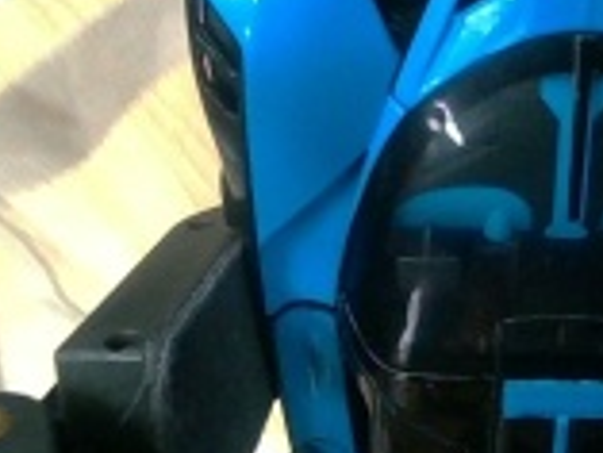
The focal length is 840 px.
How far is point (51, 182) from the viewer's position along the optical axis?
40.5 centimetres

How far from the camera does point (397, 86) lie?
0.230 feet

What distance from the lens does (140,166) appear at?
400 mm

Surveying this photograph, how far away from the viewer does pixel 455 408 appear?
79 millimetres

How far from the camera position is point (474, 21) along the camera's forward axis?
66 millimetres

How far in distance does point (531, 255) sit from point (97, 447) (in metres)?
0.040

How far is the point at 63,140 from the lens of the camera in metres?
0.413

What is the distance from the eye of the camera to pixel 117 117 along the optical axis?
41.4cm

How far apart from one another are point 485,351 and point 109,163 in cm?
34.6

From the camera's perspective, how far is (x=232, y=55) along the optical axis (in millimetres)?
73

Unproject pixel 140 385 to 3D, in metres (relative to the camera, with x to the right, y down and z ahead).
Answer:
(-0.013, 0.013, 0.071)

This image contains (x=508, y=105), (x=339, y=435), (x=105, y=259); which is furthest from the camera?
(x=105, y=259)

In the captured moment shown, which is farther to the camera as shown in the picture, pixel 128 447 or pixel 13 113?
pixel 13 113

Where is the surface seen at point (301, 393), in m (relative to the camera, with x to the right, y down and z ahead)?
(0.000, 0.017, 0.088)

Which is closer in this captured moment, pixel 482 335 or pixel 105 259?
pixel 482 335

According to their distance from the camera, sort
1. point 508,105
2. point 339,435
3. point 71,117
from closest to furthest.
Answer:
1. point 508,105
2. point 339,435
3. point 71,117

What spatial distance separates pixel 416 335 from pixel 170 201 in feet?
1.050

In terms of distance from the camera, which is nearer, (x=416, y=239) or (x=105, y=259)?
(x=416, y=239)

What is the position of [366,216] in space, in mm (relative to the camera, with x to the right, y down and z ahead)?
(6, -1, 75)

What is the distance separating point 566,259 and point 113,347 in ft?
0.129

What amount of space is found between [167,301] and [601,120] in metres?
0.042

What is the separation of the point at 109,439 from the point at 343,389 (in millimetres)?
23

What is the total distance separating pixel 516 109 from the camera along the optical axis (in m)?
0.067
